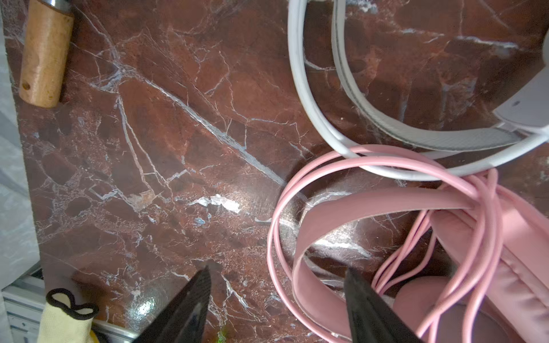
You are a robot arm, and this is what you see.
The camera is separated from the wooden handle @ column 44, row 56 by 153 millimeters.
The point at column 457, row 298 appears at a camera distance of 116 millimeters.
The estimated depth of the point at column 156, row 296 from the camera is 252 millimeters.
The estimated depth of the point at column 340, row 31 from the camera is 128 millimeters.
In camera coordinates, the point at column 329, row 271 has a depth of 214 millimeters.
